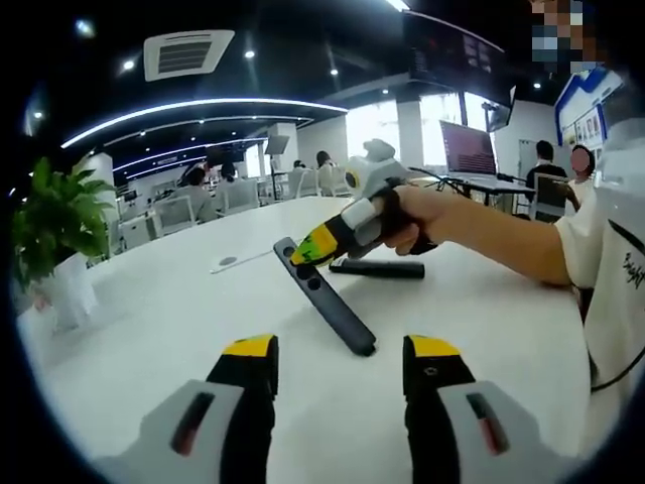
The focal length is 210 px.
point (227, 313) distance to camera (centimeters) ... 24.8
point (298, 248) z distance from camera (centimeters) ... 21.2
the socket panel near (337, 308) camera depth (centimeters) ... 19.6
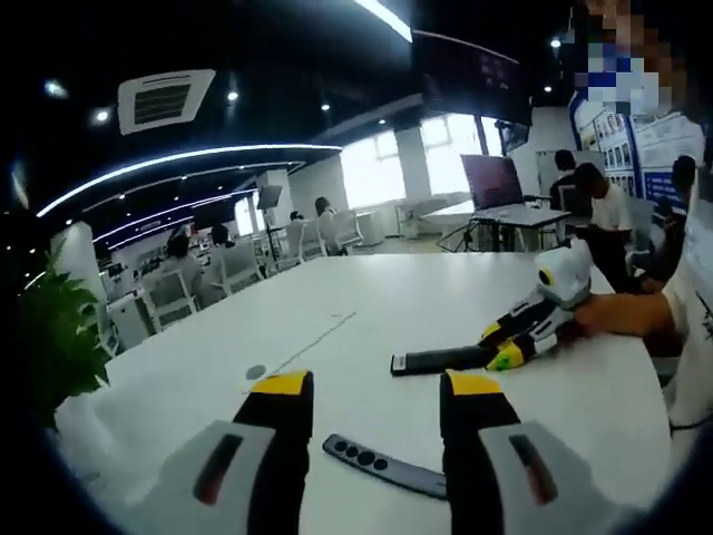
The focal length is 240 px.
the remote near (440, 360) distance to camera (centimeters) ... 29.1
point (441, 86) z distance from camera (centimeters) ... 59.8
the laser pointer near (384, 466) camera depth (centimeters) ... 15.7
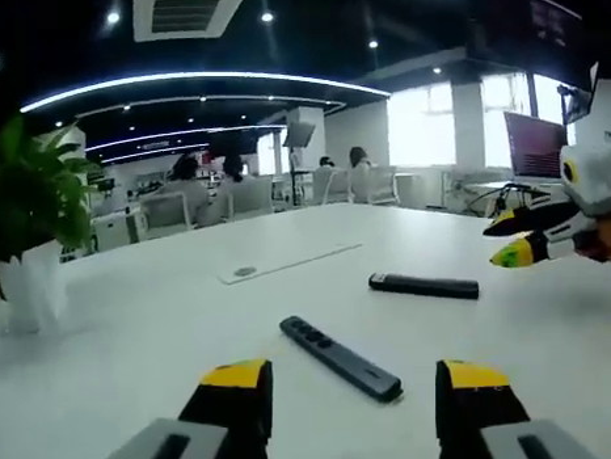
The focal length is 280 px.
the plain black remote near (424, 285) distance to camera (centimeters) ... 32.8
the white table near (147, 344) z distance from camera (centimeters) ... 27.1
point (306, 235) camera depth (centimeters) ... 72.2
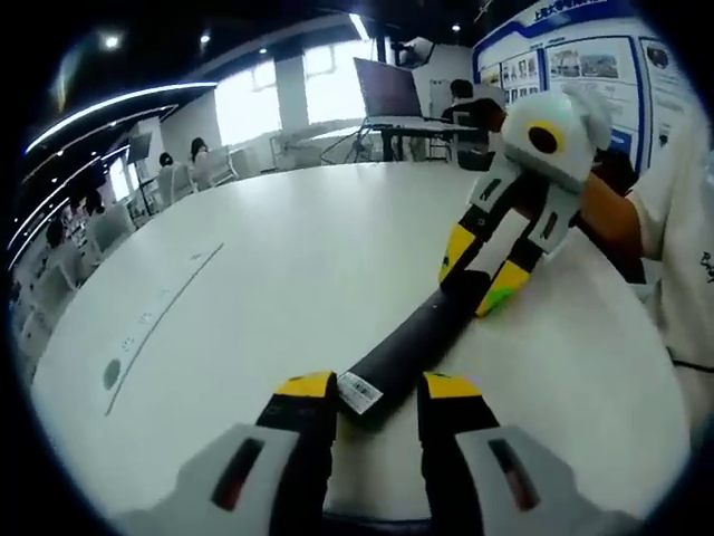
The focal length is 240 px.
the white table near (257, 279) distance to camera (centimeters) ... 22.4
point (472, 140) z distance from camera (centimeters) ... 171.3
point (445, 106) camera depth (centimeters) ... 203.2
